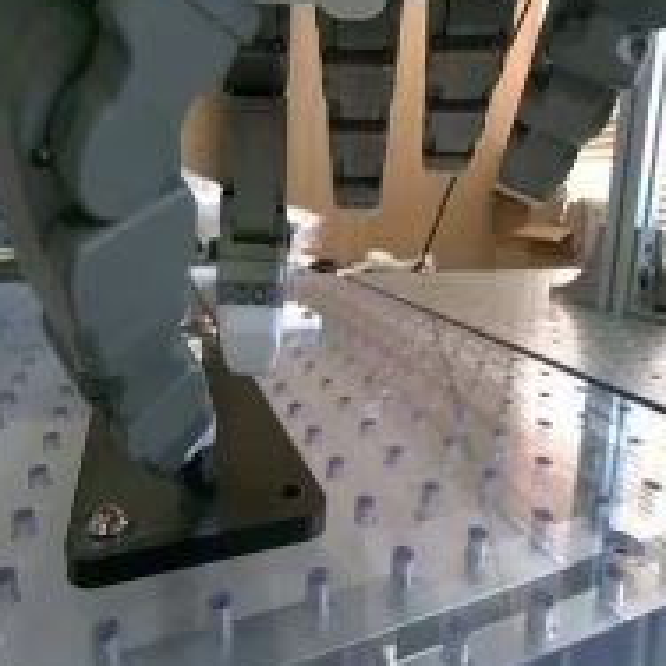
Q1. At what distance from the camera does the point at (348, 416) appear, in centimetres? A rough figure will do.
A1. Maybe 21 cm.

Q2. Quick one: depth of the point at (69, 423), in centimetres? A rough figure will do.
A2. Its depth is about 20 cm.

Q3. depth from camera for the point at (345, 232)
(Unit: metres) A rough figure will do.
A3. Maybe 2.84 m.

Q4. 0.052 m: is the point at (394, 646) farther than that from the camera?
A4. Yes

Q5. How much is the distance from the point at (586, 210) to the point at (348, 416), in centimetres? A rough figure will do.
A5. 284 cm

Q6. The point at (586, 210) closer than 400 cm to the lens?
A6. Yes

